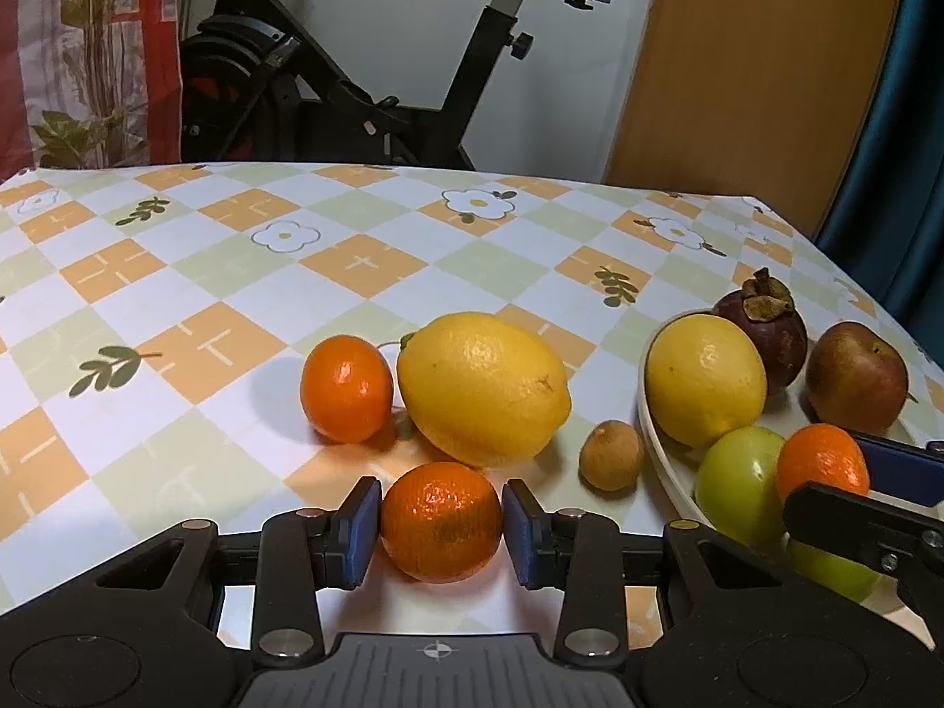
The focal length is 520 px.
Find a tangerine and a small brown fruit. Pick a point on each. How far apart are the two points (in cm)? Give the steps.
Tangerine: at (346, 387), depth: about 18.0 cm
Small brown fruit: at (612, 453), depth: about 18.6 cm
Offset in the image plane: about 10.1 cm
Depth offset = 18.6 - 18.0 = 0.6 cm
Distance = sqrt(offset in the image plane^2 + depth offset^2) = sqrt(10.1^2 + 0.6^2) = 10.1 cm
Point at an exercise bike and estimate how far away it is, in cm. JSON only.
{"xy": [254, 62], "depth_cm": 89.7}
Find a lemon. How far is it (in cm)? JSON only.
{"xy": [705, 372], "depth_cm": 18.6}
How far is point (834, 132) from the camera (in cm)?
46.7
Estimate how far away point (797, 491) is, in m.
0.120
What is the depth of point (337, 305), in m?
0.264
